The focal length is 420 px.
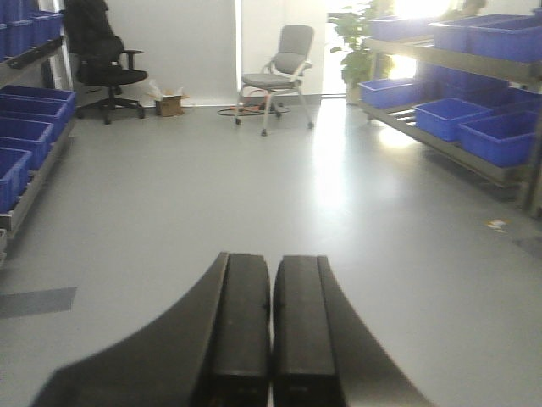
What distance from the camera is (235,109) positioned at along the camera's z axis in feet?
13.34

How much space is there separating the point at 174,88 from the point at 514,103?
2.85 meters

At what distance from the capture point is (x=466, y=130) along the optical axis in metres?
2.34

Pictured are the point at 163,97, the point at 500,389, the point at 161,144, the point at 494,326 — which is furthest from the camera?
the point at 163,97

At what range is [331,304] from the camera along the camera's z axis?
0.317 ft

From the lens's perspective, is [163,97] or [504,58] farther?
[163,97]

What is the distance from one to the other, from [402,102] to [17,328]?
2901mm

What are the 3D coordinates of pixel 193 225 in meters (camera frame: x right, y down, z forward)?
(-0.328, 0.199, 2.032)

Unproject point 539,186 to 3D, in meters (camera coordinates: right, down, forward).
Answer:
(1.337, 0.005, 2.031)

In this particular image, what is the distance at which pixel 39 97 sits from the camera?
9.429ft

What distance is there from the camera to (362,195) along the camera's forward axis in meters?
2.35

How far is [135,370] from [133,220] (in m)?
2.11

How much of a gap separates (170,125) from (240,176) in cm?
130.4

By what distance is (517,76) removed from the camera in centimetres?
202.3

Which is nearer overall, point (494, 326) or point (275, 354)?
point (275, 354)

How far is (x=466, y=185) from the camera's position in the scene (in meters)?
2.46

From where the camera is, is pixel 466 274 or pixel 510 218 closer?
pixel 466 274

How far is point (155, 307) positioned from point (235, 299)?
4.950 ft

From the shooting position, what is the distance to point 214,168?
2.71 m

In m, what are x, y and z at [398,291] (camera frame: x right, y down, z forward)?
(0.518, 0.401, 1.589)

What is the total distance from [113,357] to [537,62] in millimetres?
2392

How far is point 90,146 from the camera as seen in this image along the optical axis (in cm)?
308.9

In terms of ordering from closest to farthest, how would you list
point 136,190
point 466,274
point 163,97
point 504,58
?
1. point 466,274
2. point 504,58
3. point 136,190
4. point 163,97
